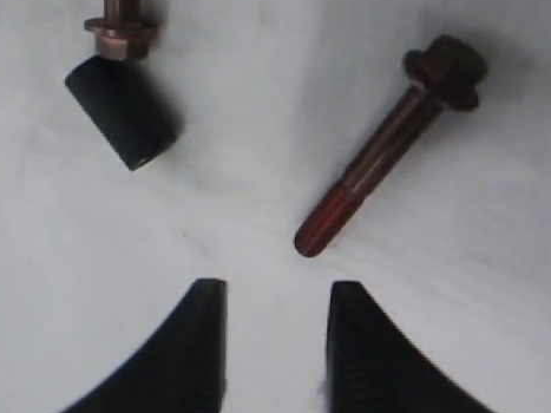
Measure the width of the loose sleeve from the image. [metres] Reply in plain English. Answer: Maybe 0.021 meters.
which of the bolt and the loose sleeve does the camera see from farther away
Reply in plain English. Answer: The loose sleeve, it's more distant.
